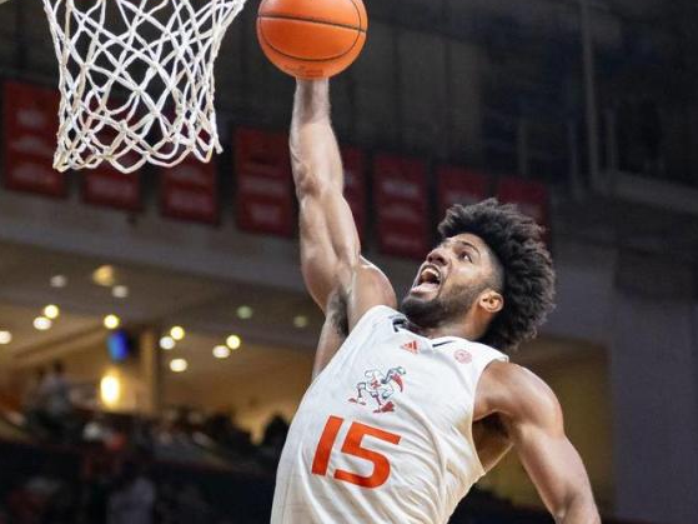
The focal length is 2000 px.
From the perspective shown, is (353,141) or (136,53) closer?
(136,53)

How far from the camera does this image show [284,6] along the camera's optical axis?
578 cm

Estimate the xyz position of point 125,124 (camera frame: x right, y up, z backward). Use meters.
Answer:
(-0.68, 0.42, -6.07)

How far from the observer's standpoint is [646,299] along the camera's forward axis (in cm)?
2659

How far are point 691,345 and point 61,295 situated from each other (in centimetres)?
839

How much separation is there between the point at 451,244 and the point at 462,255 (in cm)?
5

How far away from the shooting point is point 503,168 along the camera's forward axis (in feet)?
80.4

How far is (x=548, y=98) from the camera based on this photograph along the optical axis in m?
24.6

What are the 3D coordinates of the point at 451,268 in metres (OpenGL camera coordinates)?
(0.26, -0.02, -5.16)

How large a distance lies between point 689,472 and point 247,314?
6179 millimetres

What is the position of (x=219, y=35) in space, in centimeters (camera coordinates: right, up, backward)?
(-40, 69, -613)

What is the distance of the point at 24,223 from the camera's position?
22080 mm

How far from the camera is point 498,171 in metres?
24.2

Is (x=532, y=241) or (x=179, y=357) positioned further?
(x=179, y=357)

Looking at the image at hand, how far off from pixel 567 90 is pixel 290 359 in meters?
6.05

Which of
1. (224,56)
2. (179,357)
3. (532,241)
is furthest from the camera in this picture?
(179,357)

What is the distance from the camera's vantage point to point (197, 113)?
240 inches

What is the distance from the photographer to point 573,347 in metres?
26.1

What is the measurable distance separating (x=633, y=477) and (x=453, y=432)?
2151cm

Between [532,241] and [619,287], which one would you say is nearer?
[532,241]

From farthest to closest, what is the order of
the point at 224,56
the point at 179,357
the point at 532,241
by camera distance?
the point at 179,357 → the point at 224,56 → the point at 532,241

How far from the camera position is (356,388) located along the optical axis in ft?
16.2

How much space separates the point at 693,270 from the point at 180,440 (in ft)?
25.3
